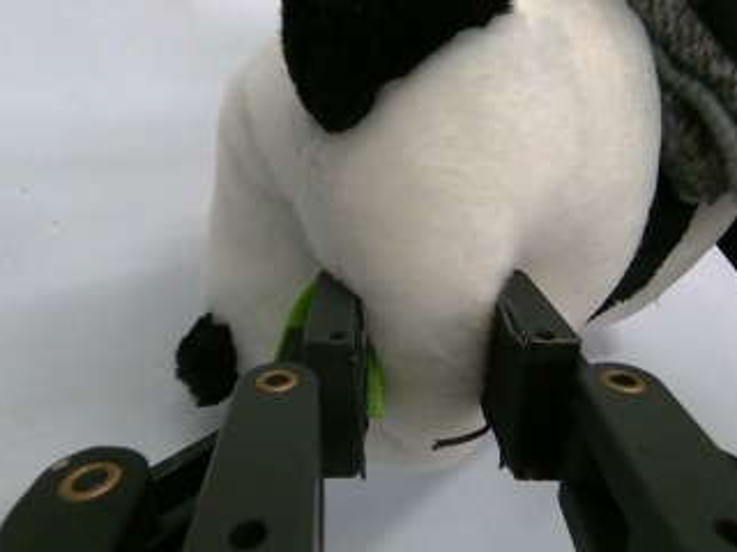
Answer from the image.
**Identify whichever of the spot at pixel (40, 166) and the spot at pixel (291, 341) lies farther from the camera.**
The spot at pixel (40, 166).

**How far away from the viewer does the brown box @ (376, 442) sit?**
No brown box in view, so I can't say.

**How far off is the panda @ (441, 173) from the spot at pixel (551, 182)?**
0.024 m.

